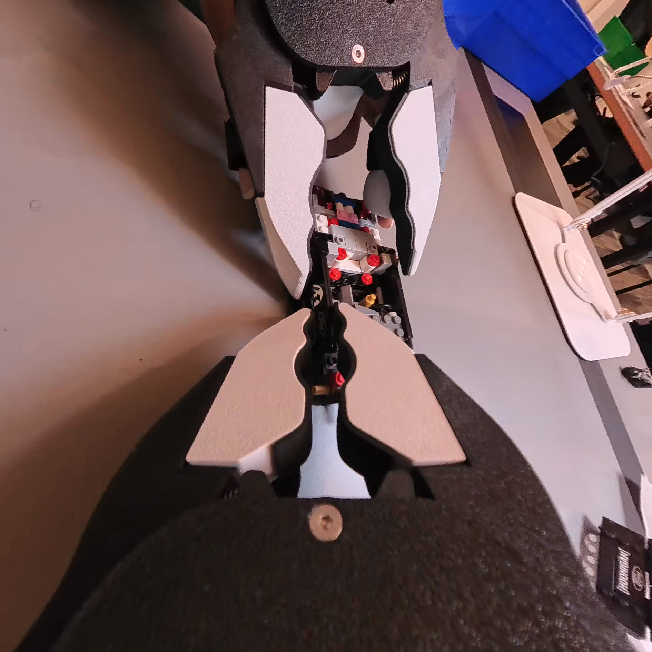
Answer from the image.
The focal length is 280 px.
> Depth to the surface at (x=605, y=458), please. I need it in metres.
0.268m.
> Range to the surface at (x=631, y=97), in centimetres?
148.8cm.
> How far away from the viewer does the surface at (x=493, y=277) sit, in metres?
0.279m.
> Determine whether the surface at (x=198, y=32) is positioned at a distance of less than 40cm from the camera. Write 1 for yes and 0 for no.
1
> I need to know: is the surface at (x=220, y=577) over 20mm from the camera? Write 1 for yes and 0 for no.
1
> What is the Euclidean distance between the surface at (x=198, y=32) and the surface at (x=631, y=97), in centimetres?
236.6cm.
